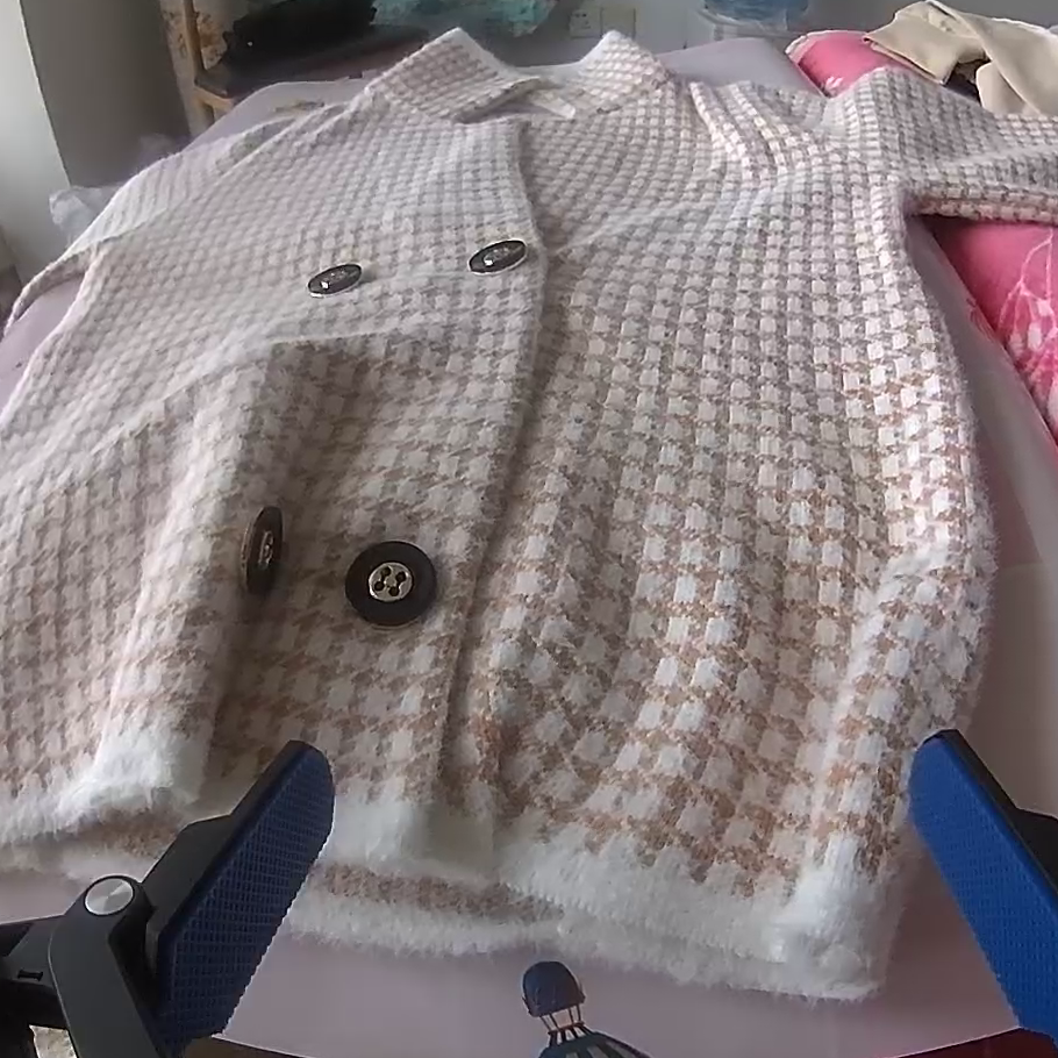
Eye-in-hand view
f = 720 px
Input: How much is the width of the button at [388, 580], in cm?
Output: around 2.7 centimeters
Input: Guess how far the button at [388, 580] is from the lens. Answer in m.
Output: around 0.208 meters
